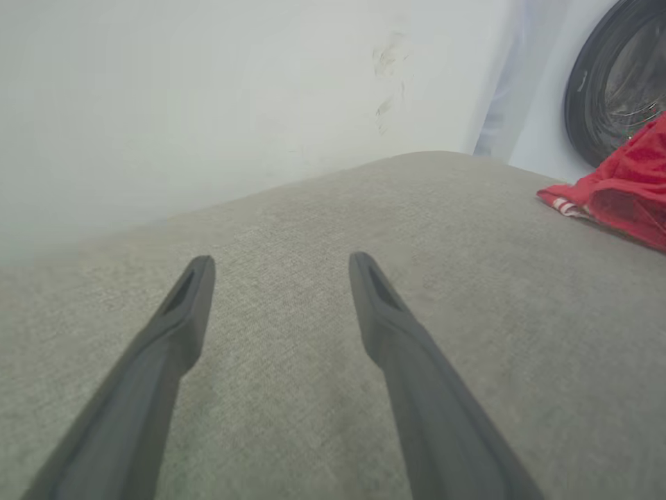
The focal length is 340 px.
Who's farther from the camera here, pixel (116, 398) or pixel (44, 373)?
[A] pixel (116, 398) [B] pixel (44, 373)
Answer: B
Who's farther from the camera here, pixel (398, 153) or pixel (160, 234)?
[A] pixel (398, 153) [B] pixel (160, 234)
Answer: A
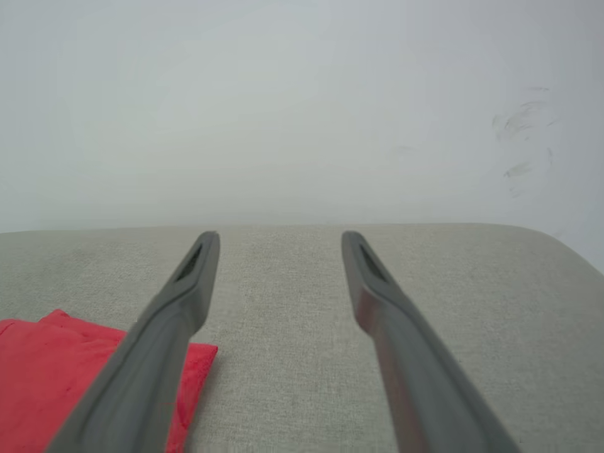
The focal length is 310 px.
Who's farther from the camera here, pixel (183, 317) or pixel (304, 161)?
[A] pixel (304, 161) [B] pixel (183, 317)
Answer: A
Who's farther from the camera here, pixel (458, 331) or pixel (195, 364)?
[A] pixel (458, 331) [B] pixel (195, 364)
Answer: A
